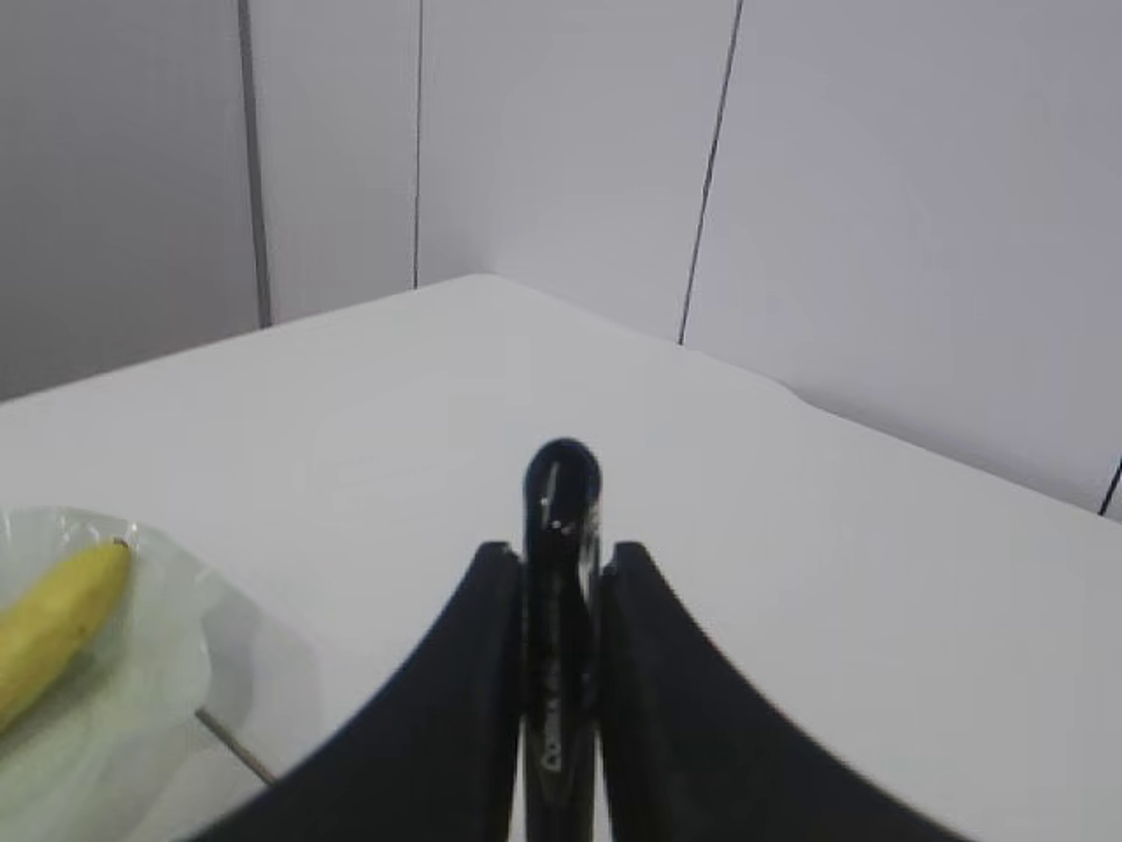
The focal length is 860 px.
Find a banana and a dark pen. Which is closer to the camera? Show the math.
Banana: pixel (56, 618), depth ≈ 43.1 cm
Dark pen: pixel (563, 478), depth ≈ 10.4 cm
Depths: 10.4 < 43.1
Closer: dark pen
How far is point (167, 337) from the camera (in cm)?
142.4
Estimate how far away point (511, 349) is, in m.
0.89
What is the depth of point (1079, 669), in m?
0.53
